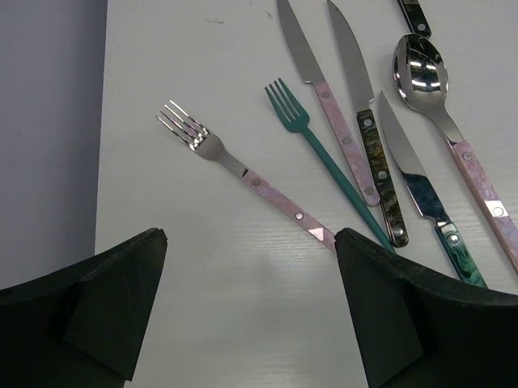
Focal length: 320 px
Q1. Gripper needs to go left or right to reach the pink-handled fork at (242,173)?
Options: right | left
A1. left

Q2. Should the hand be moved left or right to match up with the teal fork at (319,153)?
Options: right | left
A2. right

Q3. Horizontal alignment with the pink-handled spoon at (453,137) requires moving which way, left or right?
Options: left | right
A3. right

Q4. What's the forward offset of the pink-handled spoon at (453,137) from the fingertips along the tool axis?
Options: 190 mm | 111 mm
A4. 111 mm

Q5. Estimate how much forward motion is left before the fingertips draw even with the teal fork at (319,153).
Options: 113 mm | 56 mm
A5. 113 mm

